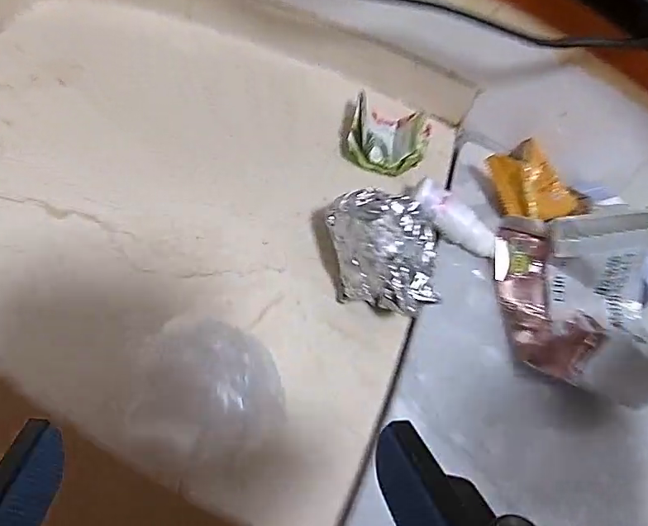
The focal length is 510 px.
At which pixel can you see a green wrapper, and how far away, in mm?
(381, 139), 387 mm

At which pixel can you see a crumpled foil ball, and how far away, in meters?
(381, 254), 0.287 meters

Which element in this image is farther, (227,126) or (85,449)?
(227,126)

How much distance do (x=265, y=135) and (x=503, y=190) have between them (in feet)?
0.604

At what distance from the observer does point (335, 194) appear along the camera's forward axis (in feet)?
1.139

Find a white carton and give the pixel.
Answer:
(600, 304)

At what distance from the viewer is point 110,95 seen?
1.140 ft

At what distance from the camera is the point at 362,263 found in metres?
0.293

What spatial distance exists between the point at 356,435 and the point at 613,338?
163 millimetres

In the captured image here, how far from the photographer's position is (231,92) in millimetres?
380

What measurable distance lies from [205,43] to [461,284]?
0.292 meters

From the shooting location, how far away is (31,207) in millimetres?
277

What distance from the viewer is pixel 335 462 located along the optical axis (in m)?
0.248

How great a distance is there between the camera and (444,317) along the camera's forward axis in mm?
319

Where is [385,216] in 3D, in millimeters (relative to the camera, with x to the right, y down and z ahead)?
(37, -27, 300)

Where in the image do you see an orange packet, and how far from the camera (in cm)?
(534, 184), 37.3 cm

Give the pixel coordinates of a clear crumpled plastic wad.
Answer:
[207,382]

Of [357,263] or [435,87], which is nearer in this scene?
[357,263]

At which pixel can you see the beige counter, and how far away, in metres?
(112, 155), 0.316 metres

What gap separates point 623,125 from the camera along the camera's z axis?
1.151 feet

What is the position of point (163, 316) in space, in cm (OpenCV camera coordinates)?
(-8.7, 2.9, 26.5)

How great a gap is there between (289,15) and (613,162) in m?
0.297

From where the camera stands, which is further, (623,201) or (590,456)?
(623,201)
